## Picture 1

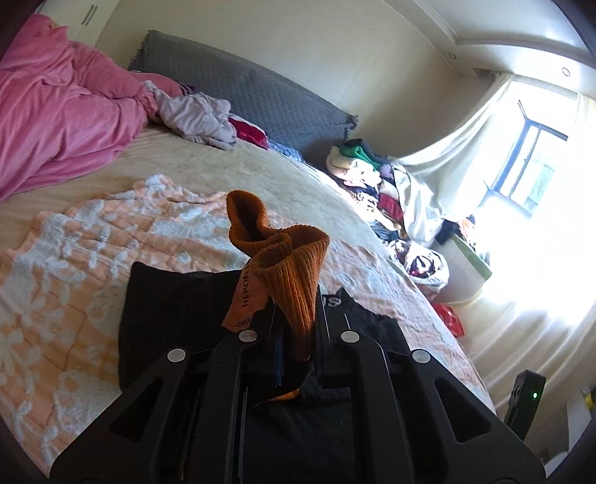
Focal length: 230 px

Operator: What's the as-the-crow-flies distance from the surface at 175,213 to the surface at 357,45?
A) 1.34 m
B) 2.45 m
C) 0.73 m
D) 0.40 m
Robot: B
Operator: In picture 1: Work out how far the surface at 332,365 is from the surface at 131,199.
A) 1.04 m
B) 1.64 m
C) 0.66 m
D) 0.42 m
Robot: D
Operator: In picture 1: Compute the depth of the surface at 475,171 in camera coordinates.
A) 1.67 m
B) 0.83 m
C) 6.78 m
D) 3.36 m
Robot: A
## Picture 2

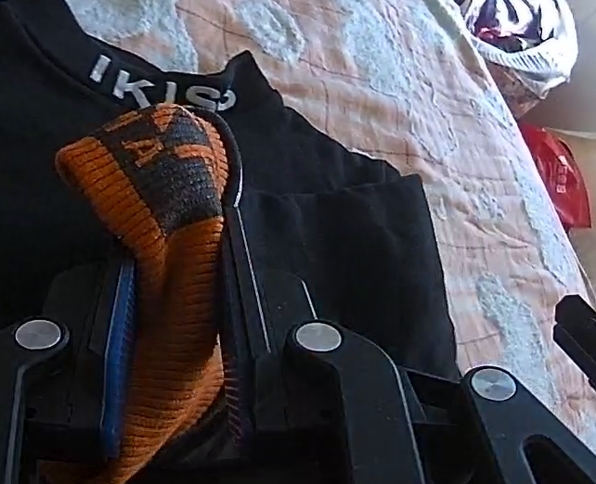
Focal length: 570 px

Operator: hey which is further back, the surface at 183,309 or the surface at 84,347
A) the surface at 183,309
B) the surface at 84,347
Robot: A
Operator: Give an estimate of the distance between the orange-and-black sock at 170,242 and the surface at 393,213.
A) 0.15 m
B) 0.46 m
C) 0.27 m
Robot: C
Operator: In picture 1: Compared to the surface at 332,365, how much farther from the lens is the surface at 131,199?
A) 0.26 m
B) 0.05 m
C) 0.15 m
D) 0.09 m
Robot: A
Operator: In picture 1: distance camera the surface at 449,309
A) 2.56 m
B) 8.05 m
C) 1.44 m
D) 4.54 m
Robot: C
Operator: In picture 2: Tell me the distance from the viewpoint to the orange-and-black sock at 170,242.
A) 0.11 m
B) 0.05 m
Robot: A
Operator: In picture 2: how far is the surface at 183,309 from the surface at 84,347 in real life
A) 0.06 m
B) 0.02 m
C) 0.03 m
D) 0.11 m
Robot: C
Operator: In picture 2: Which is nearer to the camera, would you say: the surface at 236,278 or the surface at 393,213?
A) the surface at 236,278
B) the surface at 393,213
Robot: A
